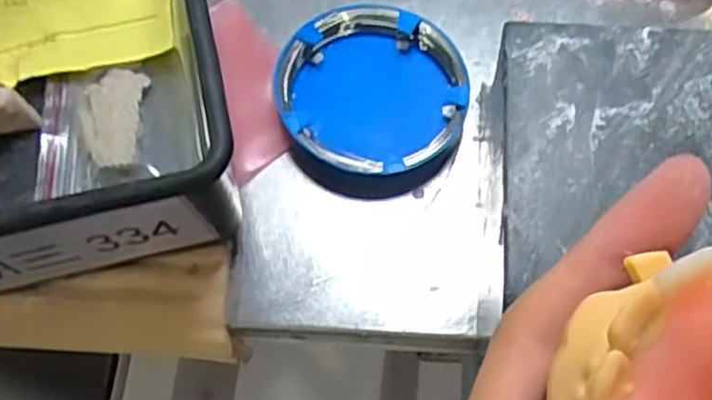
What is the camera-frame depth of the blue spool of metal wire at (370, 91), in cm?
28.8
